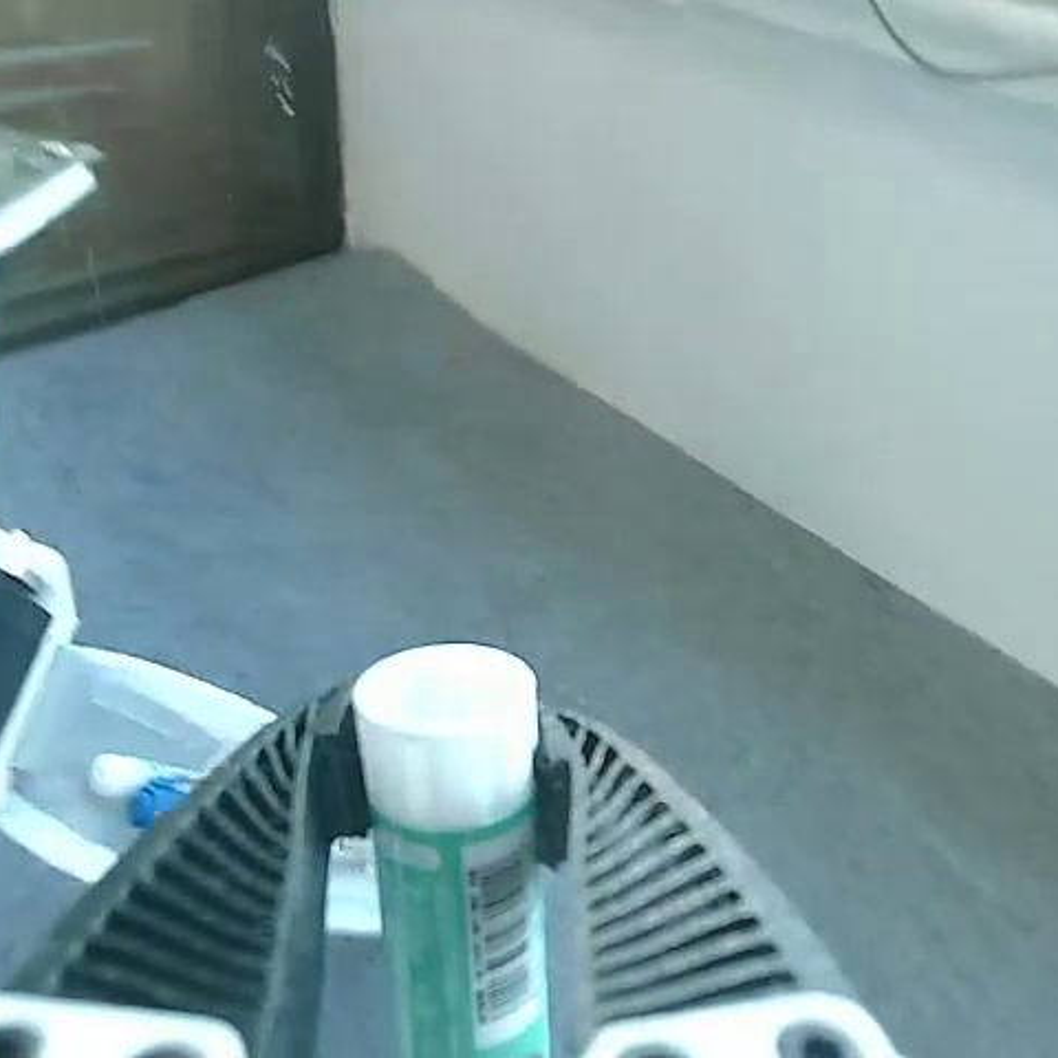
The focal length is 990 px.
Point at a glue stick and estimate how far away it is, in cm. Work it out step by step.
Position in the image: (459, 838)
Edges: (376, 854), (535, 849)
Apparent span = √((535 − 376)² + (854 − 849)²) = 159 px
Real span ≈ 1.9 cm
Depth = focal length × real span / apparent span = 990 × 1.9 / 159 = 11.8 cm
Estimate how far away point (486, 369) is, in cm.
66.2
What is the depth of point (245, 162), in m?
0.707
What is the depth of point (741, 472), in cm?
57.3
